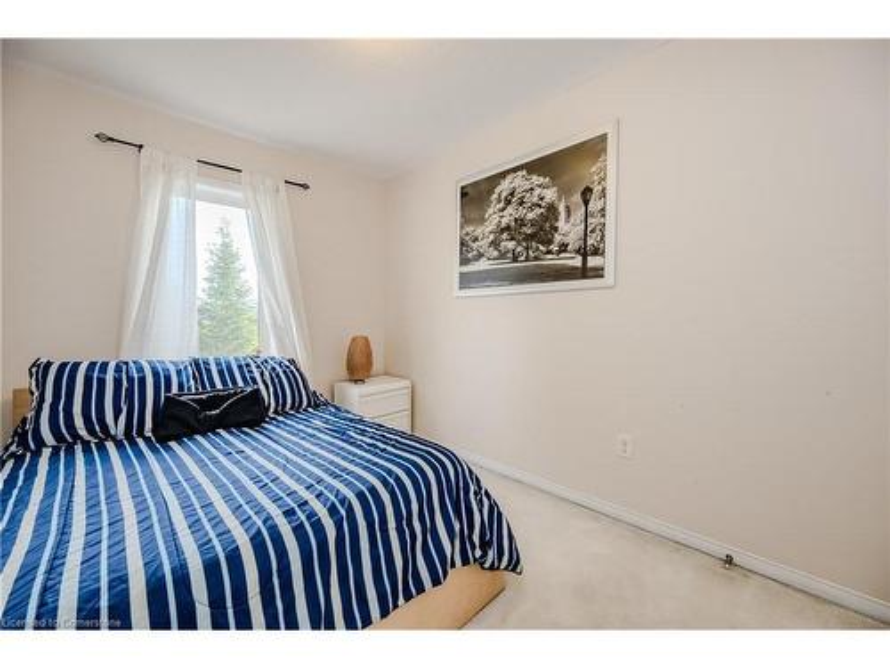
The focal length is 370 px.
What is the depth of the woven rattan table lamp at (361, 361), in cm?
308.2
